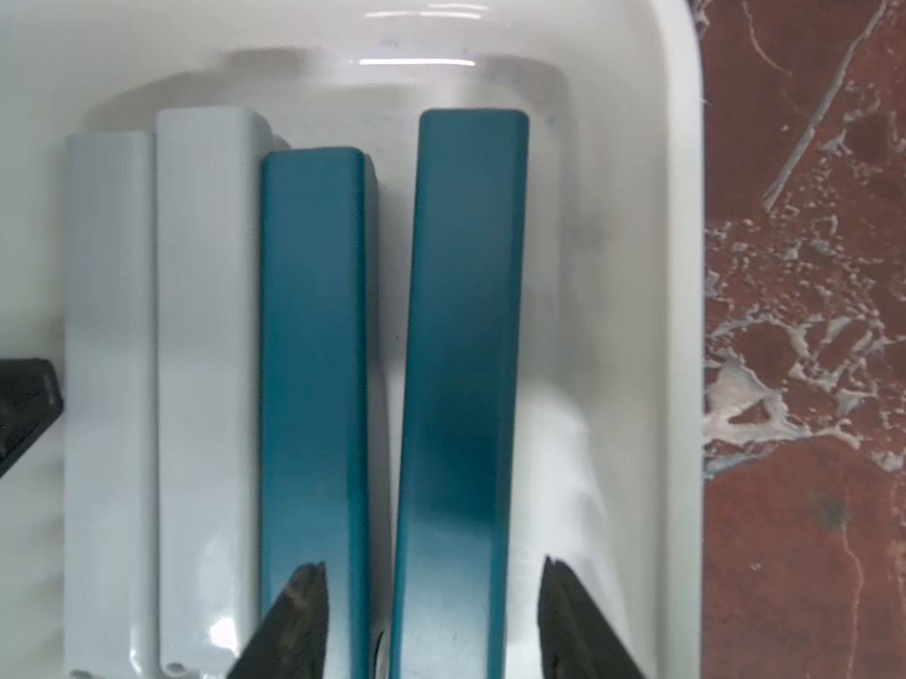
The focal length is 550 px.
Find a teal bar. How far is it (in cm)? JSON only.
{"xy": [472, 166], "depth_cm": 13.1}
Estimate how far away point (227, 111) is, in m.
0.139
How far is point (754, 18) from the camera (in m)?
0.159
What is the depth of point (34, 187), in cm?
14.4
